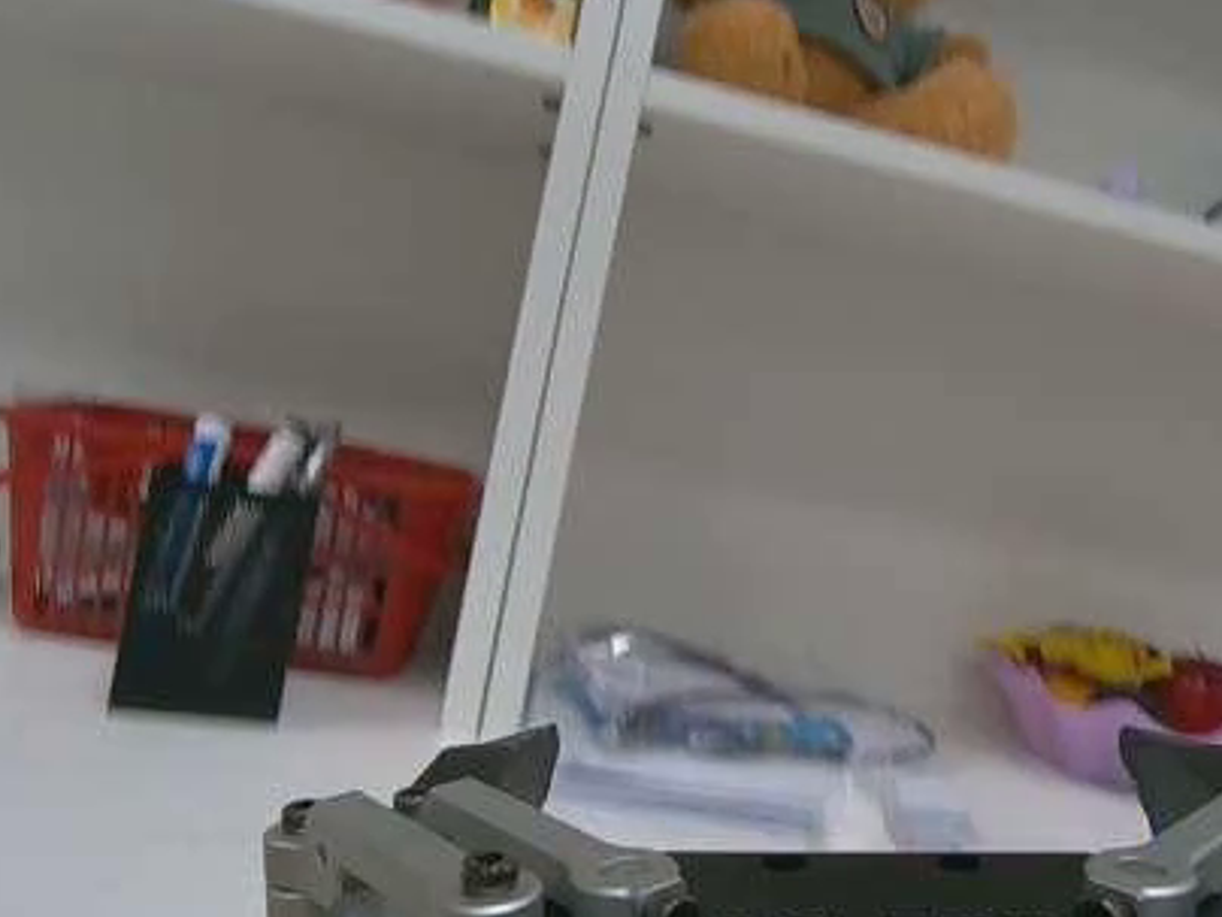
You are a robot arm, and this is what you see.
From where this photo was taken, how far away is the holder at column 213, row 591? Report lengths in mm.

Depth: 530 millimetres.

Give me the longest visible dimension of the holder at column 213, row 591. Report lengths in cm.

Around 10.4 centimetres long.

